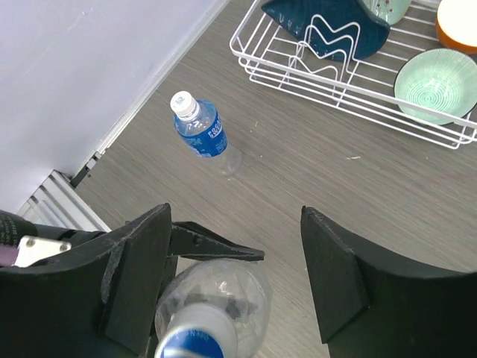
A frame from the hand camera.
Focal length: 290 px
Prompt: Would shifting the gripper slightly leftward, as seen by the camera, bring it nearer to the blue-label bottle seen at (202, 133)?
Response: yes

Prompt: Camera's-eye view: which sideways move, left or right, would risk hitting the blue-label bottle seen at (202, 133)?
Response: left

